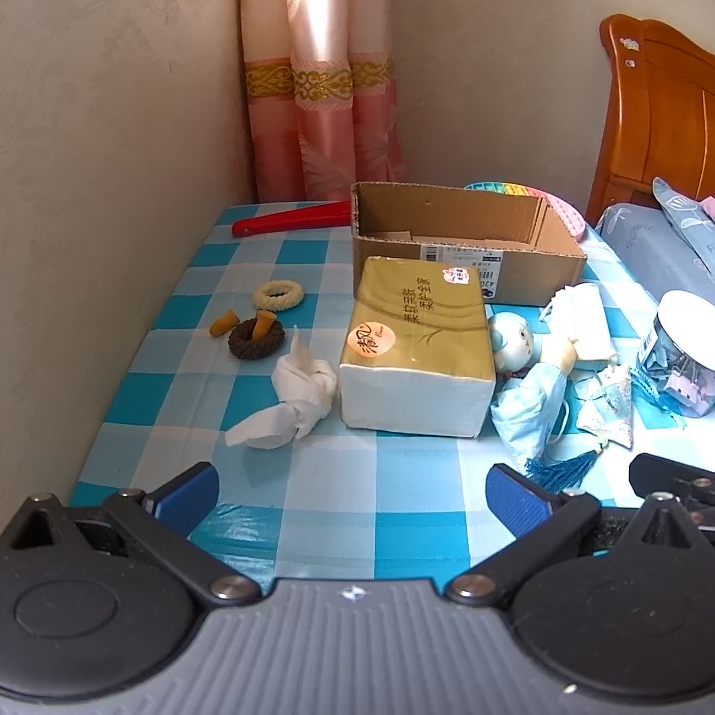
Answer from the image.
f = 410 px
Can you tell how far the tissue pack located at <417, 370> is from the camera? The tissue pack located at <417, 370> sits about 24 centimetres away.
What depth does the camera see the white-lidded jar located at <692, 351> at? Approximately 24 centimetres.
In this picture, how far from the camera is the cardboard box located at <474, 219>? That's 45 centimetres.
Is the tissue pack located at <417, 370>'s width bigger than 5 centimetres? yes
